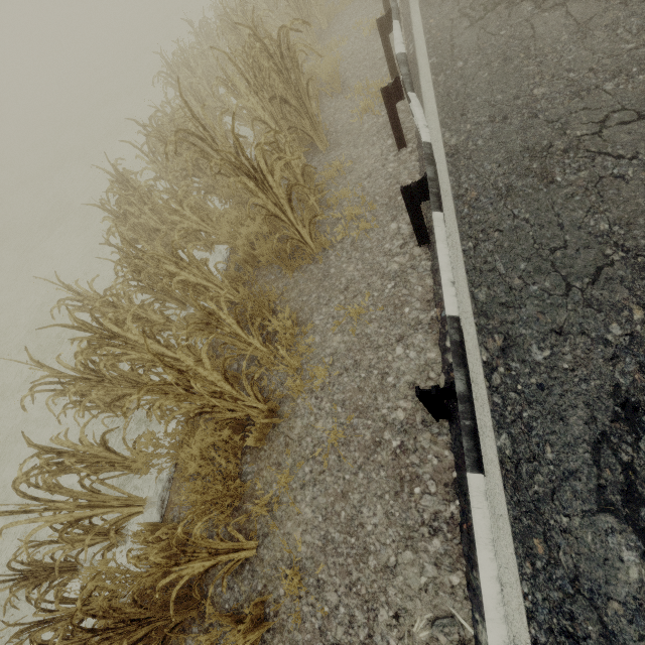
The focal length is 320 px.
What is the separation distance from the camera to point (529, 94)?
12.8 feet

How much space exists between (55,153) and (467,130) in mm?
27122

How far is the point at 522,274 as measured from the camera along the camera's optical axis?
9.75 feet

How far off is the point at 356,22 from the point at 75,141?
817 inches

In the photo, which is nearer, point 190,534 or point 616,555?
point 616,555

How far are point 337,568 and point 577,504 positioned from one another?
1.90 meters

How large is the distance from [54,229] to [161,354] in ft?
44.6

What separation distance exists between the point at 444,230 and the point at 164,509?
15.0ft

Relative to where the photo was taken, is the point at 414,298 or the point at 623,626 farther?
the point at 414,298

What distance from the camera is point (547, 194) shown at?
3199mm

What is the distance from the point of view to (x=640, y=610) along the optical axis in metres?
1.81

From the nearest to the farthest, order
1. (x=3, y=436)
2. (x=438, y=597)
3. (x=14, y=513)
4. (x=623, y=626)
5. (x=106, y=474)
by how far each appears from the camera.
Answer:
(x=623, y=626) → (x=438, y=597) → (x=14, y=513) → (x=106, y=474) → (x=3, y=436)

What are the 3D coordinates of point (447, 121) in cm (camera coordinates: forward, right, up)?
(439, 171, 274)

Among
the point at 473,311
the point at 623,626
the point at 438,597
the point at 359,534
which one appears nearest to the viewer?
the point at 623,626

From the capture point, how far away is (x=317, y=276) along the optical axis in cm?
441

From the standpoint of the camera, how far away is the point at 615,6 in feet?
12.6

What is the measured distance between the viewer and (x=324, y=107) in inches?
255

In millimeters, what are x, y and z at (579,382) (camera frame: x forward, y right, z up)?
(2404, 1920, -447)

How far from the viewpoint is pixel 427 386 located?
3062mm

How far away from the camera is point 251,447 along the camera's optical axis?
12.0 feet

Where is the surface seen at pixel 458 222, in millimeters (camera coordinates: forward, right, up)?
(3588, 1508, 1116)

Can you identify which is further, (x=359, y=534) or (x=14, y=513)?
(x=14, y=513)
